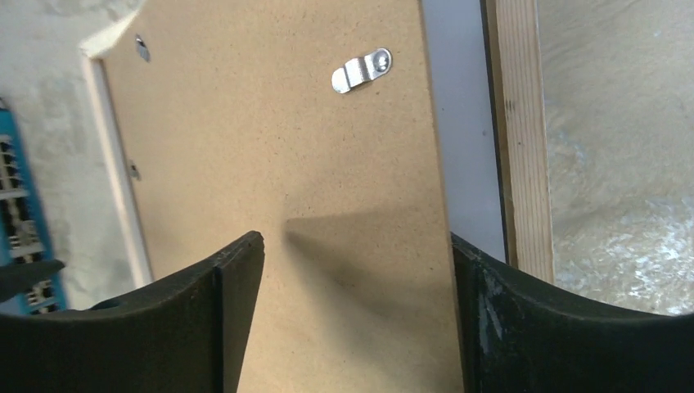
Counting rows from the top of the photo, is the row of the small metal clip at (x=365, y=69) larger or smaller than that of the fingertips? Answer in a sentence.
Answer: The row number is smaller for the small metal clip at (x=365, y=69).
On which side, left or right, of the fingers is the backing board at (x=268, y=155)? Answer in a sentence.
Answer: For alignment with the backing board at (x=268, y=155), the direction of travel is left.
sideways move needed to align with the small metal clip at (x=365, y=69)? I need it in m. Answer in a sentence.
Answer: The side-to-side move that centers the gripper on the small metal clip at (x=365, y=69) is 0.006 m right.
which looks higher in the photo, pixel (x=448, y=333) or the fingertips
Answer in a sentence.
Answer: In the photo, the fingertips appear higher than pixel (x=448, y=333).
